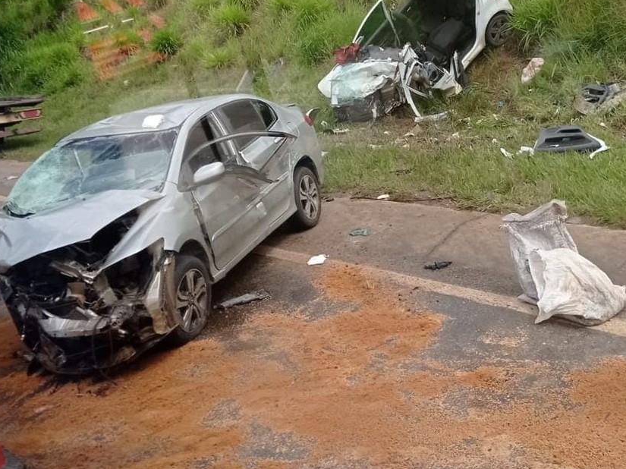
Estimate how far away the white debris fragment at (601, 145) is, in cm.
816.4
